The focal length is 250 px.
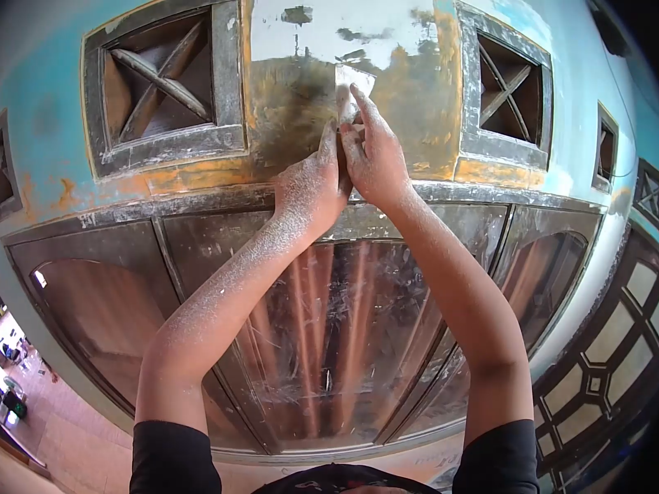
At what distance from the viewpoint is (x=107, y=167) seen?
0.991 ft

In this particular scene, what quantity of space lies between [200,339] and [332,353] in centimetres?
80.5

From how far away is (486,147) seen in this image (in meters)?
0.390

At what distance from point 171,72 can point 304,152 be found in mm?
275

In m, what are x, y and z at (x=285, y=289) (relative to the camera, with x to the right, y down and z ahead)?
(-0.135, 0.130, 0.759)

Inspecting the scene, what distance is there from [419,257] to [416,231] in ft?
0.111

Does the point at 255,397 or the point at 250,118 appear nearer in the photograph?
the point at 250,118

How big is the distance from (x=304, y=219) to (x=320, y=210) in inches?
0.85

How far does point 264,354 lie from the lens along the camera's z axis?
894 millimetres

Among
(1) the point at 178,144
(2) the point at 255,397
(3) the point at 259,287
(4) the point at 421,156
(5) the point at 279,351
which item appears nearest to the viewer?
(3) the point at 259,287

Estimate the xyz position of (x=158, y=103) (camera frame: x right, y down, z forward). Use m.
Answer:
(-0.303, -0.270, 0.330)

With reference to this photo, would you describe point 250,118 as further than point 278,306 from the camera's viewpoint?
No

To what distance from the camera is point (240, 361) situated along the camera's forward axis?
0.607 metres

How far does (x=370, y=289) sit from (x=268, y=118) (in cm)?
59.1

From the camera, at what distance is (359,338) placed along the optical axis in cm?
88.9

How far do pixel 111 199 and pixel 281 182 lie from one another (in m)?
0.342

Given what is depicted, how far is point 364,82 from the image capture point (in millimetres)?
281

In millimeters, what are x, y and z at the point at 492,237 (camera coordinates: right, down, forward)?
(387, -23, 507)

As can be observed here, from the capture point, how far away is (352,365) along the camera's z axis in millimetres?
972

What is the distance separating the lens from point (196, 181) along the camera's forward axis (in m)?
0.355

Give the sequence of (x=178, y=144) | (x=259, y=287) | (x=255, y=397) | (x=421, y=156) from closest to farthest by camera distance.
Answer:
1. (x=259, y=287)
2. (x=178, y=144)
3. (x=421, y=156)
4. (x=255, y=397)

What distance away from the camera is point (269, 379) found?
0.968 m

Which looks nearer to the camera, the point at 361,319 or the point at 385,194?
the point at 385,194
